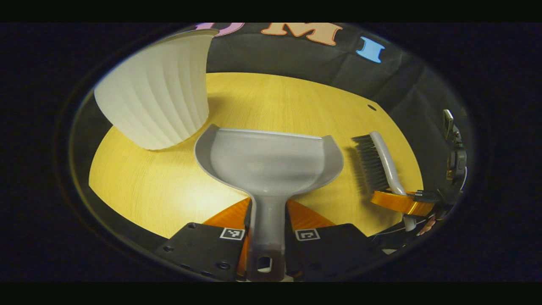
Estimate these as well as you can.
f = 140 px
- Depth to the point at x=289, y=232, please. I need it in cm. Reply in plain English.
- The camera sees the point at x=289, y=232 at a depth of 7.6 centimetres.
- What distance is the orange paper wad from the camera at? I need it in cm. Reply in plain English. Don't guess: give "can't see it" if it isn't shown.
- can't see it
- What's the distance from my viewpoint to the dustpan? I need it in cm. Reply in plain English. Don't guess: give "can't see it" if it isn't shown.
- The dustpan sits 16.5 centimetres from the camera.
